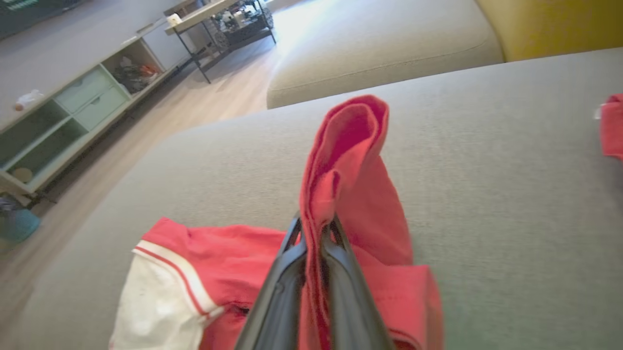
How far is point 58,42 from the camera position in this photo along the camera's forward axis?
5.772 feet

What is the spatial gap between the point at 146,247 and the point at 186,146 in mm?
273

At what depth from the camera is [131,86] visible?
206.1cm

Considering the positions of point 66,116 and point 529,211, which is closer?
point 529,211

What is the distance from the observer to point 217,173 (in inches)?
14.15

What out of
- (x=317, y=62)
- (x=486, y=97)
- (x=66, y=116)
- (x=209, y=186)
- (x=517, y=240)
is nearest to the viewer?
(x=517, y=240)

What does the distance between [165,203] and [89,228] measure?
19.2cm

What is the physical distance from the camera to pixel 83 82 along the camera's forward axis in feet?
5.59

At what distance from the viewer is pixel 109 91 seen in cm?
184.0

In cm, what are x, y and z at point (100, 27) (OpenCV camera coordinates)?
(-183.3, -127.7, 200.6)

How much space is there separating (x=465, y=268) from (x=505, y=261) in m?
0.03

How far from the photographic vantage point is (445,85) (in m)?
0.32

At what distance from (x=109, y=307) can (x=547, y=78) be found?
57.4 centimetres

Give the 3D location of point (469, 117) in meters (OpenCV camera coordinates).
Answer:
(0.172, -0.062, 0.261)

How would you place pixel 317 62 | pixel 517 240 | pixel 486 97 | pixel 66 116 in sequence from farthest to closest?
pixel 66 116, pixel 317 62, pixel 486 97, pixel 517 240

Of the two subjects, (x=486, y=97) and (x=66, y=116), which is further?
(x=66, y=116)

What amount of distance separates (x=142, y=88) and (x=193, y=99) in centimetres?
59.8

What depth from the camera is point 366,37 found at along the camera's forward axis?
60.9 cm

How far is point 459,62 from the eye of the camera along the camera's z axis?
1.600 ft

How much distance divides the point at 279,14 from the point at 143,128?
6.691ft

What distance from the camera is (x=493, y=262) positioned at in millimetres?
164

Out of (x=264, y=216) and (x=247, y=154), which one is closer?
(x=264, y=216)

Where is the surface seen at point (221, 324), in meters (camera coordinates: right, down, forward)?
(-0.071, 0.120, 0.190)
